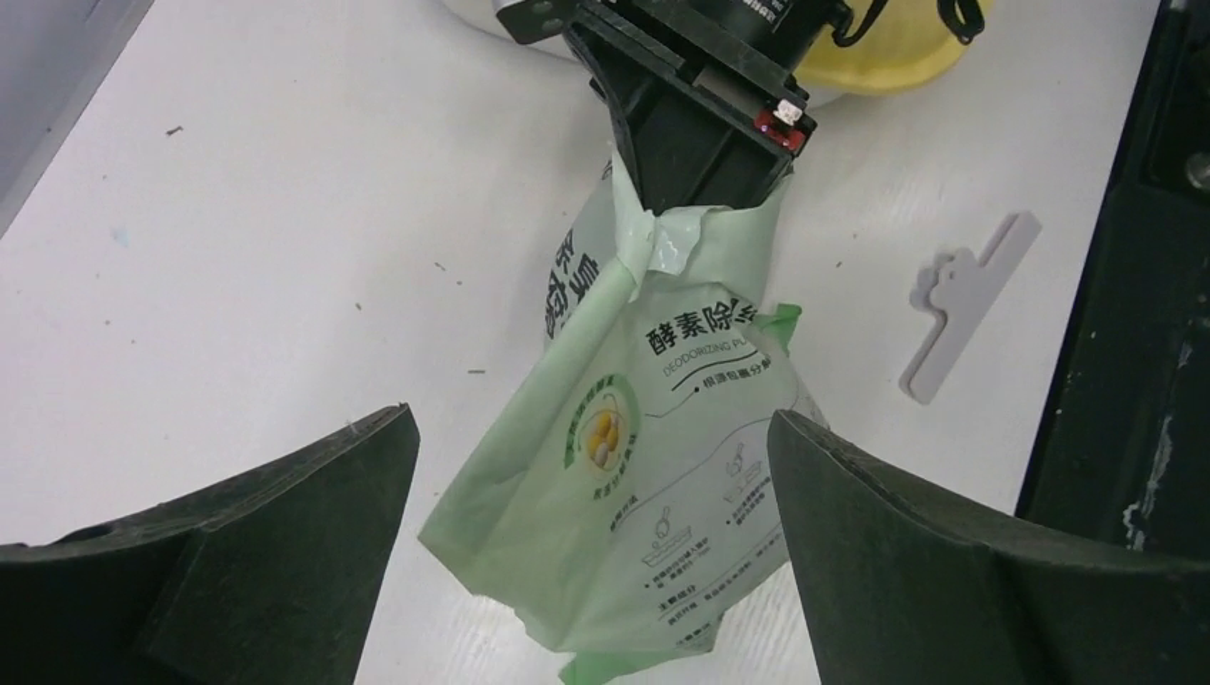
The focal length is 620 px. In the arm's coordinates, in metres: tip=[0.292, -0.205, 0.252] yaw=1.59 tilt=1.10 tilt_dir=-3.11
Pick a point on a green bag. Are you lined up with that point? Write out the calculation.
Green bag: pixel (602, 521)
Spot straight below the gripper: (611, 441)
Offset right in the picture ≈ -0.004 m
Offset up in the picture ≈ -0.031 m
Picture right, in the arm's axes = (cos(yaw), sin(yaw)) = (cos(1.59), sin(1.59)) = (-0.019, 1.000)
Picture up, in the arm's axes = (-sin(yaw), cos(yaw)) = (-1.000, -0.019)
Move = offset right × picture right + offset up × picture up = -0.004 × (-0.019, 1.000) + (-0.031) × (-1.000, -0.019) = (0.031, -0.003) m
New position = tip + move = (0.292, -0.205) + (0.031, -0.003) = (0.323, -0.208) m
Length of the move = √(0.031² + (-0.003)²) = 0.031 m
Lined up (within 0.02 m)? 0.031 ≥ 0.02, so no
